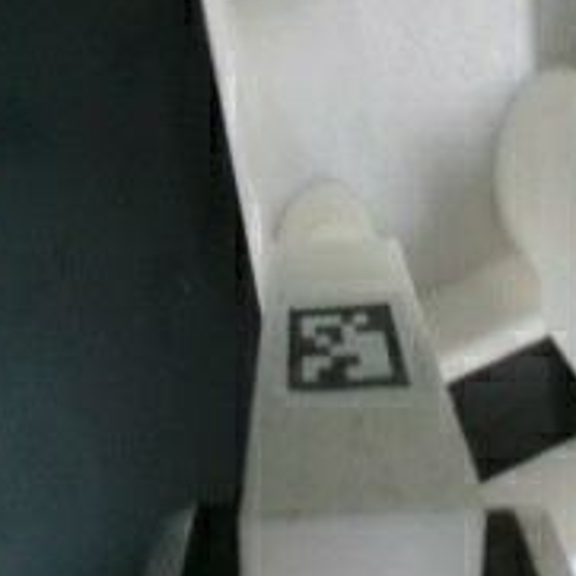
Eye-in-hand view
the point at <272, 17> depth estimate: 14 cm
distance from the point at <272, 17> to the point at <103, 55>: 5 cm
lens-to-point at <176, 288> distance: 15 cm
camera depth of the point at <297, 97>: 14 cm
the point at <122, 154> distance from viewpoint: 14 cm
